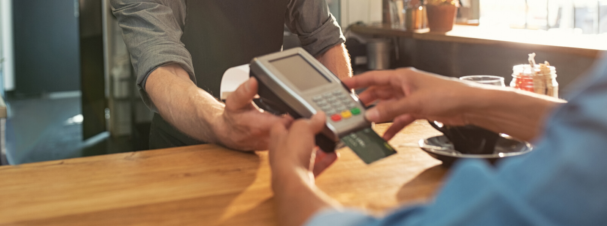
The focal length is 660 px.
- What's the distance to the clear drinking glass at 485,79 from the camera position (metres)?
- 1.018 metres
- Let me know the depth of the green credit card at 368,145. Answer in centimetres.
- 78.7 centimetres
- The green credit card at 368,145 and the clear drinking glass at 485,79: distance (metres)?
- 0.321 metres
